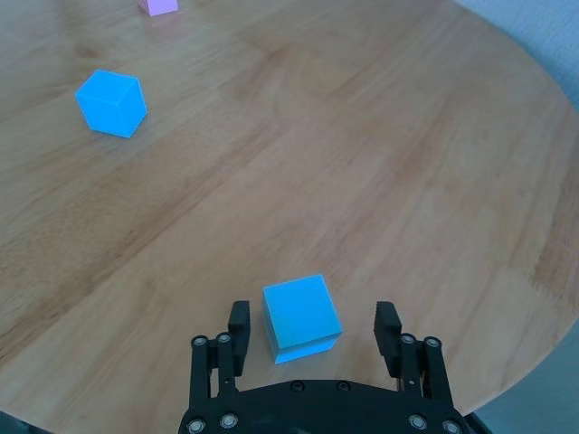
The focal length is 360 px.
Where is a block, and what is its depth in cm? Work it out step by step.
Position in the image: (111, 101)
Edges: (75, 94), (146, 111)
Size in pixels = sqrt((146 - 75)**2 + (111 - 94)**2) = 73 px
Physical size ~ 4.8 cm
Depth = focal length * physical size / size in pixels = 360 * 4.8 / 73 = 23.7 cm
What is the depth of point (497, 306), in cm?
21.1
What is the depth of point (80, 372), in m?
0.167
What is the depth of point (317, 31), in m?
0.371
